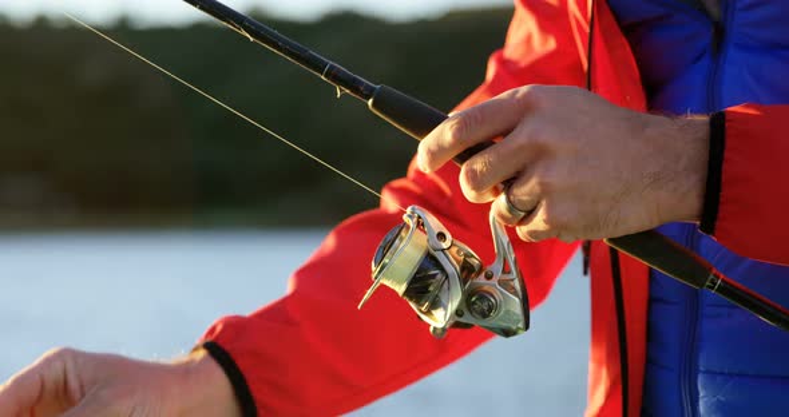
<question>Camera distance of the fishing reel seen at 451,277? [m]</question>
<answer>1.044 m.</answer>
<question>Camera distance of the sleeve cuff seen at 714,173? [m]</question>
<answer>0.955 m.</answer>
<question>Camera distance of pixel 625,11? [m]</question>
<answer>1.146 m.</answer>
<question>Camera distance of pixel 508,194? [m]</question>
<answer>0.953 m.</answer>
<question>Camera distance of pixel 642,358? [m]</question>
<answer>1.129 m.</answer>
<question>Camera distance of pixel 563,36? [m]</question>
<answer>1.180 m.</answer>
